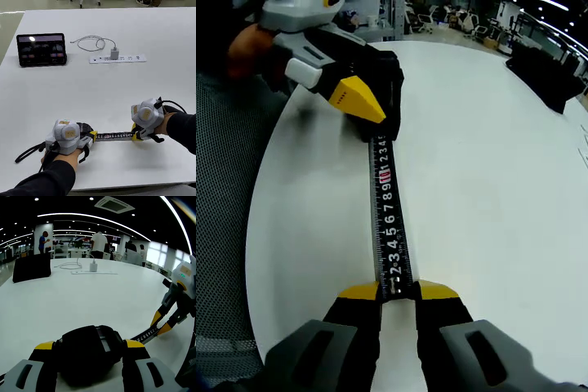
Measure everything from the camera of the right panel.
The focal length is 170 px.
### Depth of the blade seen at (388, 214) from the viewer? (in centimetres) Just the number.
13.6

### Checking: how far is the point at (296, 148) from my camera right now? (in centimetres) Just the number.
18.5

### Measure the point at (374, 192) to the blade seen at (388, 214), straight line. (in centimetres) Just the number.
2.4

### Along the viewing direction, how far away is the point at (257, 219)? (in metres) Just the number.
0.148

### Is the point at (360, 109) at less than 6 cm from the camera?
nope

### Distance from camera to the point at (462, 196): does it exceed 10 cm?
yep

